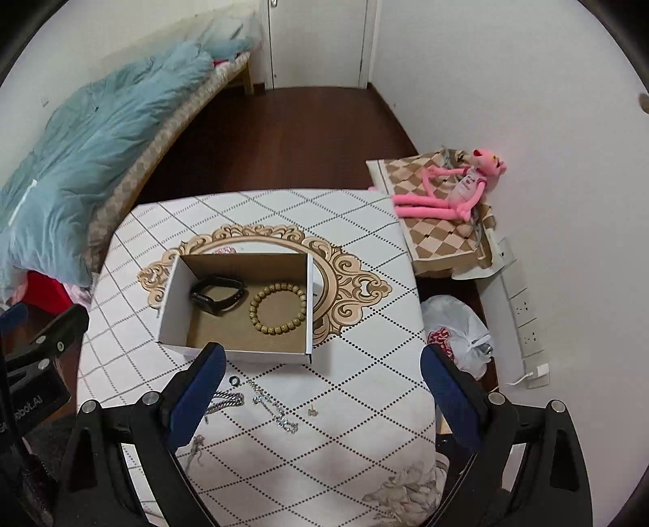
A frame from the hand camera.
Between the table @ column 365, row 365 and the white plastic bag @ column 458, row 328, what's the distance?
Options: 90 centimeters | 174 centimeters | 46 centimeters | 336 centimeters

46 centimeters

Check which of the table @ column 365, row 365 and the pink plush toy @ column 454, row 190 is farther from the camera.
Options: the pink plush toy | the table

the pink plush toy

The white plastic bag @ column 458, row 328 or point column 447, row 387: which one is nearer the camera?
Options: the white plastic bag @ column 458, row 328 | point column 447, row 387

point column 447, row 387

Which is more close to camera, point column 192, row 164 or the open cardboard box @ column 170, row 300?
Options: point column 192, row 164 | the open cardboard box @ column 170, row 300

the open cardboard box @ column 170, row 300

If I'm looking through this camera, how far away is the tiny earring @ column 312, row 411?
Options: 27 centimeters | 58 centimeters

27 centimeters

